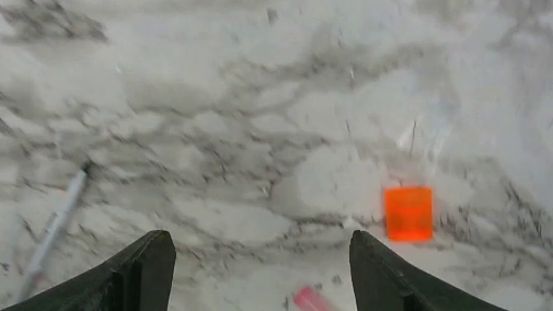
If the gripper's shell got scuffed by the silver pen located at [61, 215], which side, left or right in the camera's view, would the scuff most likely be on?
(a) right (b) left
(b) left
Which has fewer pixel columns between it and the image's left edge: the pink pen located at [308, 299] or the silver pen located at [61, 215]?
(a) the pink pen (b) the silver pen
(b) the silver pen
